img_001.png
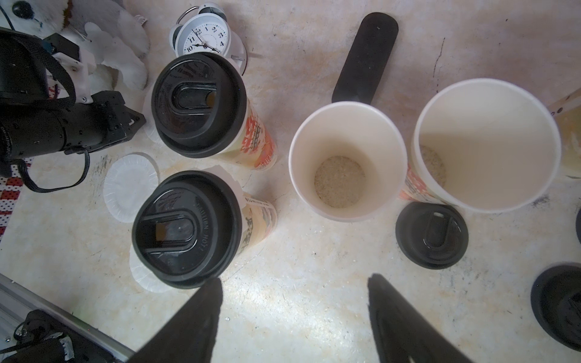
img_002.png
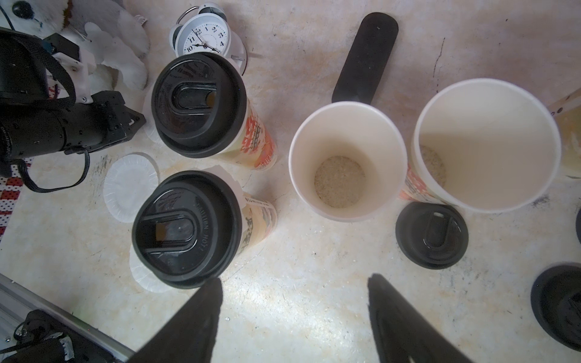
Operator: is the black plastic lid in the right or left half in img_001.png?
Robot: Left.
